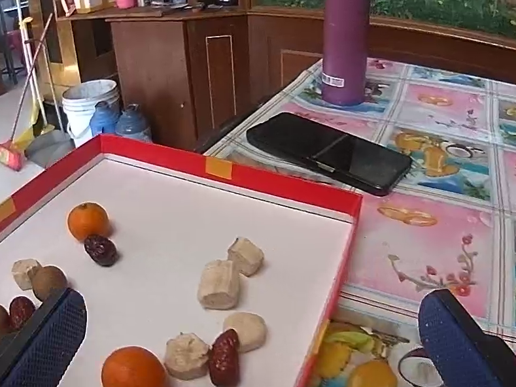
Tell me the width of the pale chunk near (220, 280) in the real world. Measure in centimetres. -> A gripper closing on the pale chunk near (220, 280) needs an opening of about 2.4 cm.
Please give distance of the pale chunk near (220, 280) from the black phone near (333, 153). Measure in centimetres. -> Measured in 3D, the distance from the pale chunk near (220, 280) to the black phone near (333, 153) is 20.9 cm.
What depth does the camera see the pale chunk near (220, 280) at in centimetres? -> From where the picture was taken, the pale chunk near (220, 280) is about 23.2 cm away.
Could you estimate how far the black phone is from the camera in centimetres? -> In this image, the depth of the black phone is roughly 39.5 cm.
